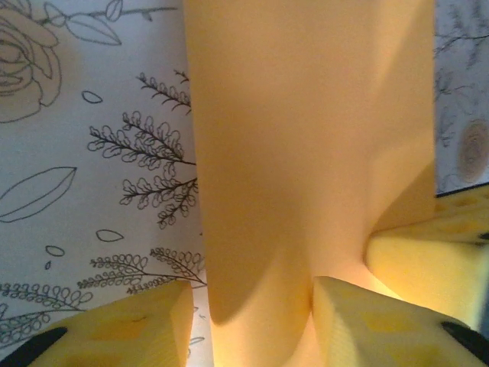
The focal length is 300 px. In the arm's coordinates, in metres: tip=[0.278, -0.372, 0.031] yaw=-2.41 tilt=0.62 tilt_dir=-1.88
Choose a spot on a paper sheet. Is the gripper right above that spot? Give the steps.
Paper sheet: at (101, 219)
Going straight down, the gripper lands at: (249, 290)
Gap right in the picture ≈ -0.040 m
Gap up in the picture ≈ 0.026 m
Picture right, in the arm's axes = (cos(yaw), sin(yaw)) = (cos(-2.41), sin(-2.41)) = (-0.744, -0.668)
Picture up, in the arm's axes = (-sin(yaw), cos(yaw)) = (0.668, -0.744)
Move = gap right × picture right + gap up × picture up = -0.040 × (-0.744, -0.668) + 0.026 × (0.668, -0.744) = (0.047, 0.007) m
Target = tip + move = (0.278, -0.372) + (0.047, 0.007) = (0.325, -0.365) m
Length of the move = √(0.047² + 0.007²) = 0.048 m
Lined up (within 0.02 m)? 0.048 ≥ 0.02, so no
